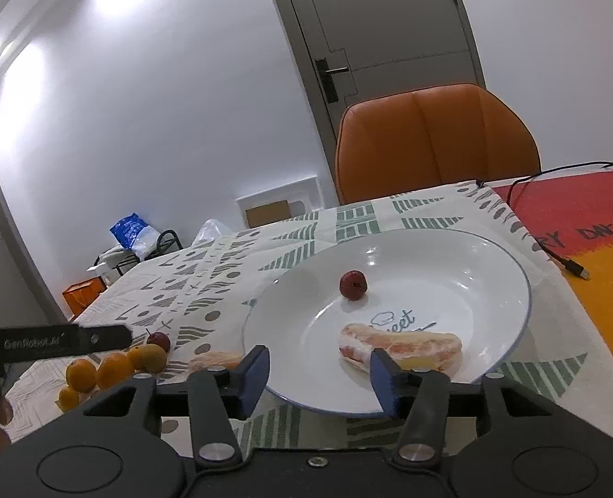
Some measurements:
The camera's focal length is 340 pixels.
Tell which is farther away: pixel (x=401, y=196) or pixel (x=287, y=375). pixel (x=401, y=196)
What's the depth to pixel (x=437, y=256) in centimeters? about 28.5 cm
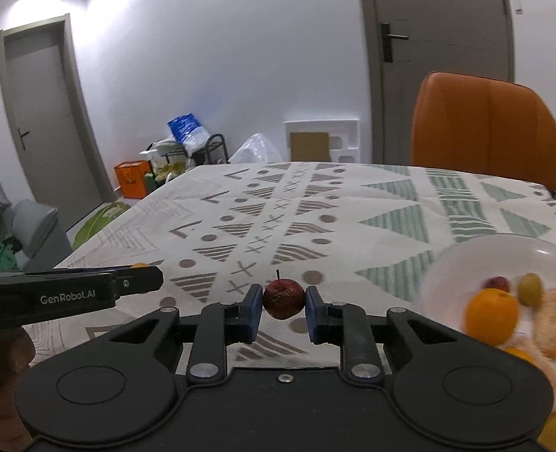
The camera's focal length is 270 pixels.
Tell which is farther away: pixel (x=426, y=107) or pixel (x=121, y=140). pixel (x=121, y=140)
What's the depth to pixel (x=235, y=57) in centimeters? about 153.1 cm
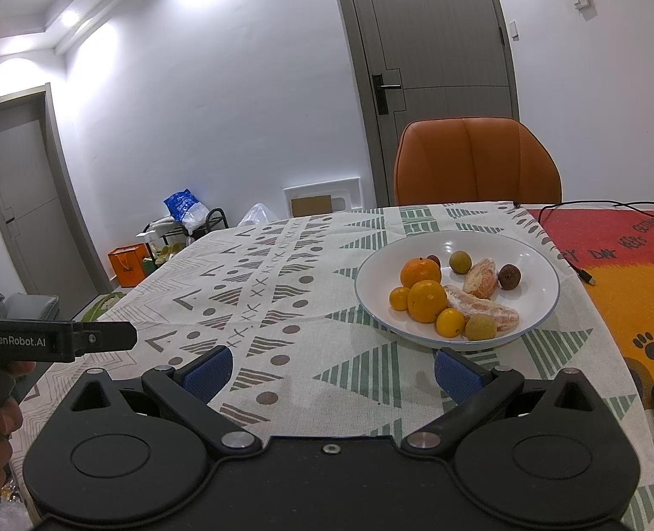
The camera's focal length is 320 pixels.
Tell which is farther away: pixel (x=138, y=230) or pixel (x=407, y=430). pixel (x=138, y=230)
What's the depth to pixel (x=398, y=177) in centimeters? about 76.0 cm
